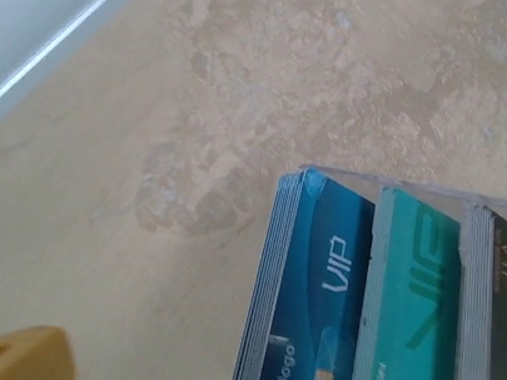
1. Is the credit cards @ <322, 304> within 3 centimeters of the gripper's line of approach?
No.
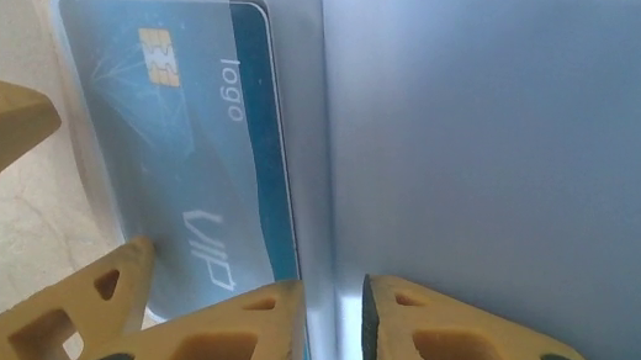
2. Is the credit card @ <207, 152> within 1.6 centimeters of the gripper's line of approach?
No.
